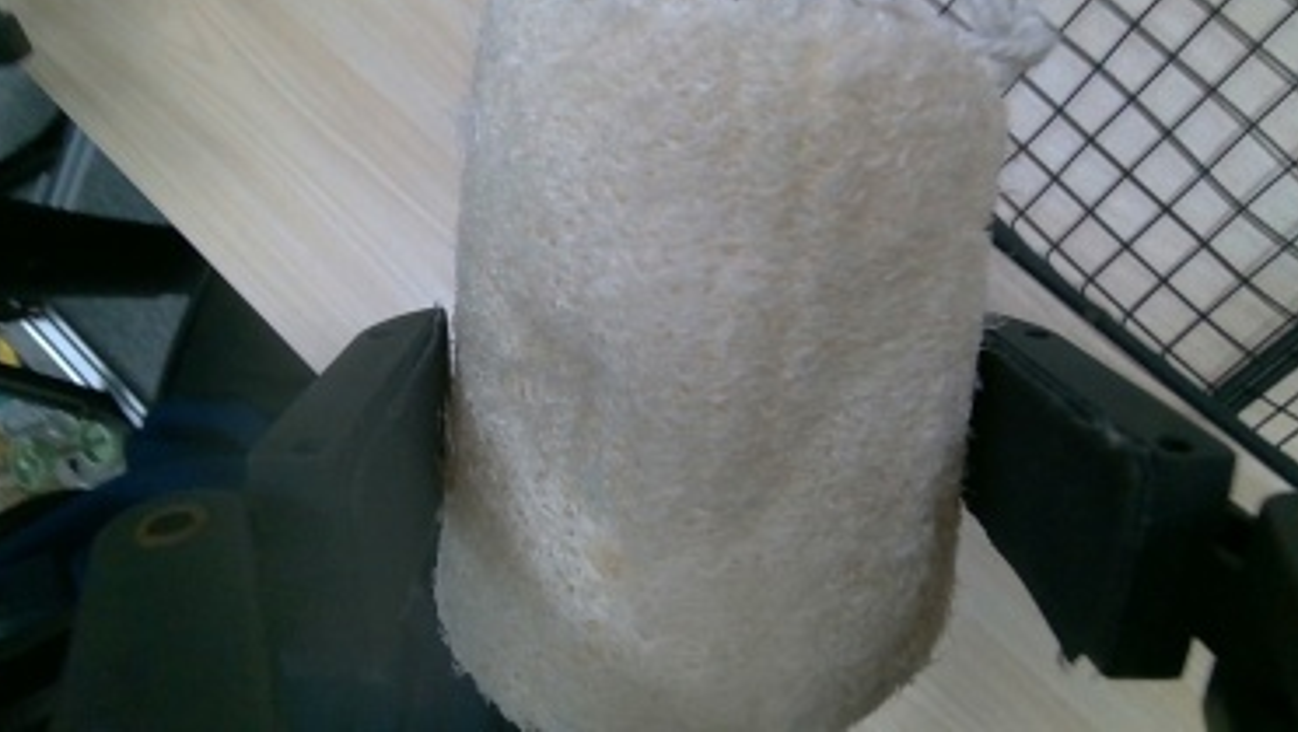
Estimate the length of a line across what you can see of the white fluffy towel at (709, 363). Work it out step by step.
True size ≈ 5.4 cm
Opposite edges: (461, 343), (970, 385)
Size in pixels = √((970 - 461)² + (385 - 343)²) = 511 px
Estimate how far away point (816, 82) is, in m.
0.064
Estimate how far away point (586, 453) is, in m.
0.075
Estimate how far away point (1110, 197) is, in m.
0.199
